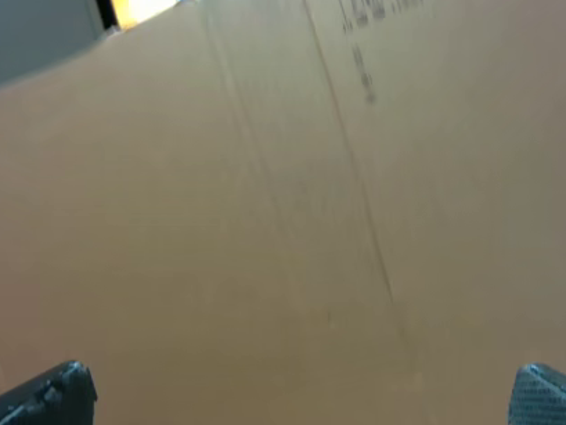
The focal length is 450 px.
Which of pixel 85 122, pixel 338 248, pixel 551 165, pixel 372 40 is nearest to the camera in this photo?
pixel 551 165

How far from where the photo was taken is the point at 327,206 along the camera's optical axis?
0.661 meters

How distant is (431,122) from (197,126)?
35.5 cm

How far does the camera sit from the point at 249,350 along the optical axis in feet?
2.398

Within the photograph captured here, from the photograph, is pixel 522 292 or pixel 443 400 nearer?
pixel 522 292

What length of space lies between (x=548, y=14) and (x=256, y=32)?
1.272ft

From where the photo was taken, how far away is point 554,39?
539 millimetres

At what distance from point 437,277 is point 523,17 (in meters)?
0.352

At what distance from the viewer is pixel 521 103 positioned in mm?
559

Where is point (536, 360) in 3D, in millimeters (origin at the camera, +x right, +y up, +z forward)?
(342, -200, 584)

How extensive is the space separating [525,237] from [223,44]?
51.0 cm

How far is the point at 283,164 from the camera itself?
67.6cm

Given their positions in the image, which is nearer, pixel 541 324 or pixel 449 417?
pixel 541 324

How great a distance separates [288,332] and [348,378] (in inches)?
4.51

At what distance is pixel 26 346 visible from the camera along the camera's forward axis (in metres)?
0.901

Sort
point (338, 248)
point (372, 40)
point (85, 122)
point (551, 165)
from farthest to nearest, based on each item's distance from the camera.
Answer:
point (85, 122) > point (338, 248) > point (372, 40) > point (551, 165)

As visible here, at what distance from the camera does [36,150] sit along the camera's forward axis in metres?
0.831

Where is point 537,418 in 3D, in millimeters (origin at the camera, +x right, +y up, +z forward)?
(49, -39, 82)

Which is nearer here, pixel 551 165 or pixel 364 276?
pixel 551 165

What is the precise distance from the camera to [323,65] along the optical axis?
2.100ft

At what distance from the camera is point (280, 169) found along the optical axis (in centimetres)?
67.9

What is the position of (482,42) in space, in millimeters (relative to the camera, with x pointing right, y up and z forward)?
(256, 218, 567)

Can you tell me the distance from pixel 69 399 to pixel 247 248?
625mm
